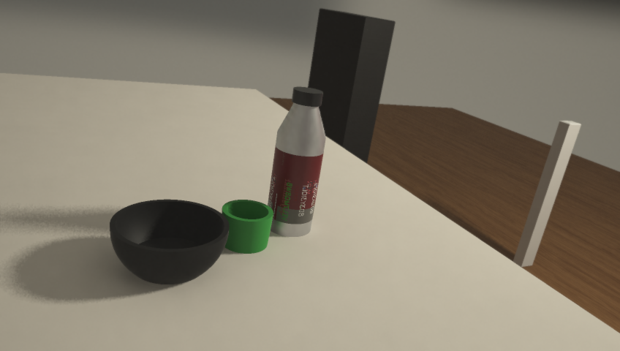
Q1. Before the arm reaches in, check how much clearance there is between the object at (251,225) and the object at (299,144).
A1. 0.6 inches

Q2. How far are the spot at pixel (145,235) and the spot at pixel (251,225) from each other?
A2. 3.8 inches

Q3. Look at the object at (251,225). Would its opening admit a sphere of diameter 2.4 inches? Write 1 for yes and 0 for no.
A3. 0

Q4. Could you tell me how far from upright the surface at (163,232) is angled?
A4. 32 degrees

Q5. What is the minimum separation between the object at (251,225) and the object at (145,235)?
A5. 0.4 inches

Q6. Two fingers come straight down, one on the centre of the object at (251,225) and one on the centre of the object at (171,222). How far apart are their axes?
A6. 3.3 inches

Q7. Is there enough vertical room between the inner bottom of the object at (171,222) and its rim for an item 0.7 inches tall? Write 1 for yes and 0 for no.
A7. 1

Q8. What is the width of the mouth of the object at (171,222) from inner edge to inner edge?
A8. 3.5 inches

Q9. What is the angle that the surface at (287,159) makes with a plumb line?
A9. 0 degrees

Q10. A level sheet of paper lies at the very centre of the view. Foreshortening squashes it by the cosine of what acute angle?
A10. 70 degrees

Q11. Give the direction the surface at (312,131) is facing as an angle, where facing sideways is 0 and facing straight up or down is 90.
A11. 22 degrees

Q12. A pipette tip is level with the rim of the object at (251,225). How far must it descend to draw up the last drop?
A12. 1.2 inches

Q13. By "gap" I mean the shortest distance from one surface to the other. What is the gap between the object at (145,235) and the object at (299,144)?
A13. 2.9 inches

